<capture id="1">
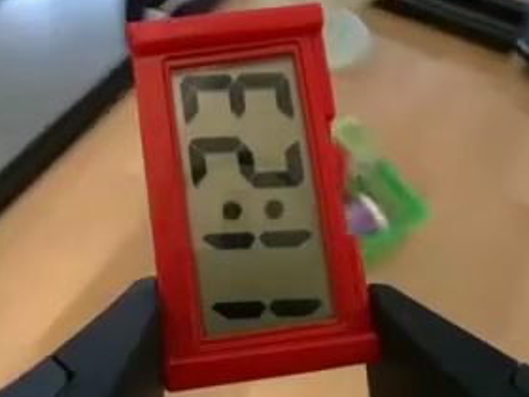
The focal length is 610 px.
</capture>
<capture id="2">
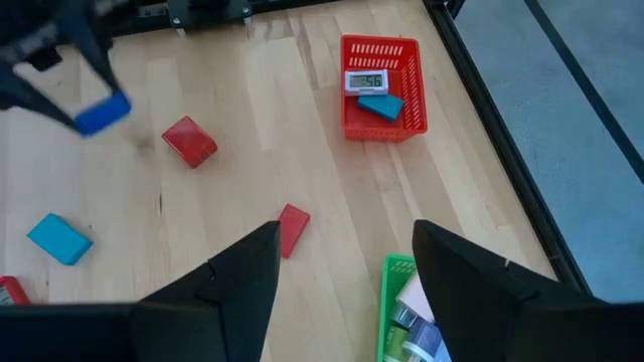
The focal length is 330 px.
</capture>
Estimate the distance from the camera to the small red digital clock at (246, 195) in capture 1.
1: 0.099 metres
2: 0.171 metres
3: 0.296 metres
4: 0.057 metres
1: 0.099 metres
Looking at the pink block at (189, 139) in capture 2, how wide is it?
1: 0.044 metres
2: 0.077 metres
1: 0.044 metres
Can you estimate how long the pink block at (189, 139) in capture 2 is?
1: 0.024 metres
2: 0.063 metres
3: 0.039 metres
2: 0.063 metres
